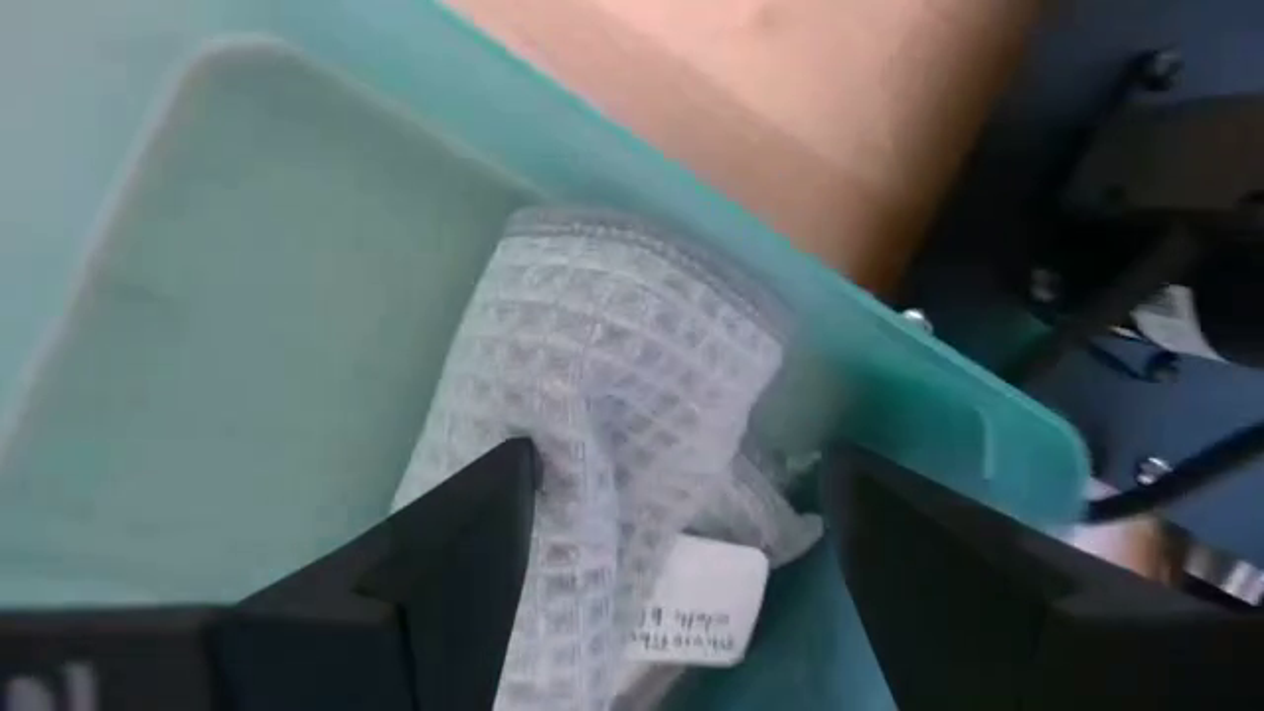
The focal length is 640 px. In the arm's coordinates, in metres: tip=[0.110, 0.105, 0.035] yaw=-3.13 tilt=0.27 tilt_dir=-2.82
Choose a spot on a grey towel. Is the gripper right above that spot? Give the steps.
Grey towel: at (593, 455)
Where the gripper would land: (680, 450)
Error right in the image ~ -0.017 m
Error up in the image ~ 0.002 m
Image right, in the arm's axes = (cos(yaw), sin(yaw)) = (cos(-3.13), sin(-3.13)) = (-1.000, -0.012)
Image up, in the arm's axes = (-sin(yaw), cos(yaw)) = (0.012, -1.000)
Move = error right * image right + error up * image up = -0.017 * (-1.000, -0.012) + 0.002 * (0.012, -1.000) = (0.017, -0.002) m
Goal = tip + move = (0.110, 0.105) + (0.017, -0.002) = (0.127, 0.103) m
Length of the move = sqrt(0.017**2 + (-0.002)**2) = 0.017 m
Lined up (within 0.02 m)? 0.017 < 0.02, so yes
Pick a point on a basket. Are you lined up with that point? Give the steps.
Basket: at (237, 297)
Where the gripper would land: (680, 450)
Error right in the image ~ -0.081 m
Error up in the image ~ 0.023 m
Image right, in the arm's axes = (cos(yaw), sin(yaw)) = (cos(-3.13), sin(-3.13)) = (-1.000, -0.012)
Image up, in the arm's axes = (-sin(yaw), cos(yaw)) = (0.012, -1.000)
Move = error right * image right + error up * image up = -0.081 * (-1.000, -0.012) + 0.023 * (0.012, -1.000) = (0.081, -0.022) m
Goal = tip + move = (0.110, 0.105) + (0.081, -0.022) = (0.191, 0.083) m
Length of the move = sqrt(0.081**2 + (-0.022)**2) = 0.084 m
Lined up (within 0.02 m)? 0.084 >= 0.02, so no
